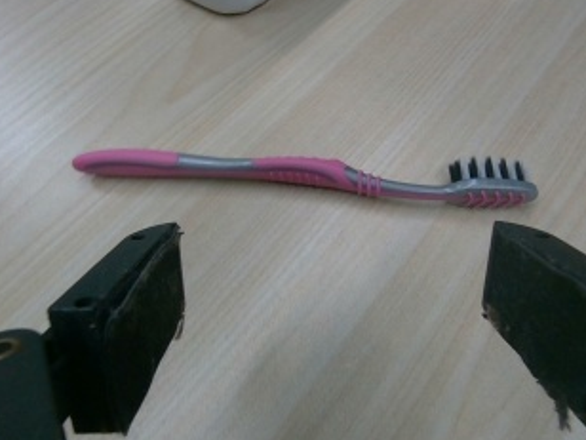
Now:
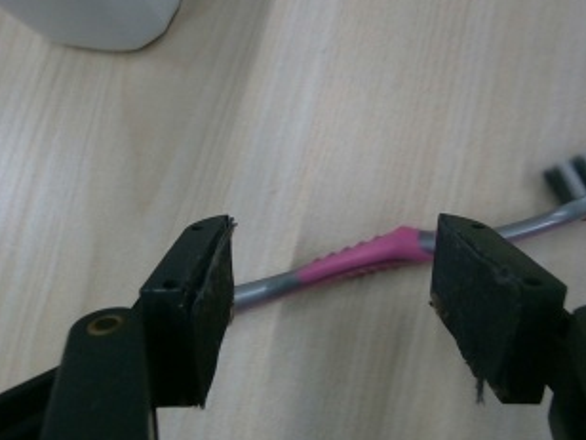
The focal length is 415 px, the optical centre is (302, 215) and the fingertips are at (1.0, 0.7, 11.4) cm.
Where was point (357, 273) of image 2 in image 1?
[293, 179]
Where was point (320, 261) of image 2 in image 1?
[270, 158]
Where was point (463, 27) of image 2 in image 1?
[438, 76]
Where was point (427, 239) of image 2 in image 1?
[350, 171]
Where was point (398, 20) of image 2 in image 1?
[399, 59]
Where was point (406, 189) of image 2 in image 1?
[355, 149]
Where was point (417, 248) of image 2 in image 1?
[341, 174]
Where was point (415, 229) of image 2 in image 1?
[345, 164]
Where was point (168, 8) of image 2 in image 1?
out of view
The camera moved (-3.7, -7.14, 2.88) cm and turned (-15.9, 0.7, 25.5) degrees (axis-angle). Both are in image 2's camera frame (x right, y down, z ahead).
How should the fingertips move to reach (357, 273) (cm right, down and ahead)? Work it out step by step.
Same point in image 1: (293, 179)
Lens distortion: small
Without the rotation = (293, 179) rotated by (15.9, -0.7, -25.5) degrees = (245, 70)
Parallax in y = 70 - 273 = -203 px
Pixels from centre = 70 - 215 = -145 px
Depth = (focal length * move down - pixels from centre * move ahead) / parallax = (415 * (-7.14) - (-145) * 2.88) / (-203) = (-2963.1 - (-417.6)) / (-203) = -2545.5 / (-203) = 12.5 cm
Right of the camera = (x - centre x) * depth / focal length = (357 - 302) * 12.5 / 415 = 1.7 cm
Down from the camera = (y - centre y) * depth / focal length = (273 - 215) * 12.5 / 415 = 1.7 cm
Offset = (right, down, depth) - fingertips = (1.7, 1.7, 12.5) - (1.0, 0.7, 11.4) = (0.7, 1.0, 1.1) cm
Between the fingers? maybe
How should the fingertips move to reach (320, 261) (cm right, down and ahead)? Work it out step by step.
Same point in image 1: (270, 158)
Lens distortion: small
Without the rotation = (270, 158) rotated by (15.9, -0.7, -25.5) degrees = (213, 59)
Parallax in y = 59 - 261 = -202 px
Pixels from centre = 59 - 215 = -156 px
Depth = (focal length * move down - pixels from centre * move ahead) / parallax = (415 * (-7.14) - (-156) * 2.88) / (-202) = (-2963.1 - (-449.28)) / (-202) = -2513.82 / (-202) = 12.4 cm
Right of the camera = (x - centre x) * depth / focal length = (320 - 302) * 12.4 / 415 = 0.5 cm
Down from the camera = (y - centre y) * depth / focal length = (261 - 215) * 12.4 / 415 = 1.4 cm
Offset = (right, down, depth) - fingertips = (0.5, 1.4, 12.4) - (1.0, 0.7, 11.4) = (-0.5, 0.7, 1.0) cm
Between the fingers? maybe
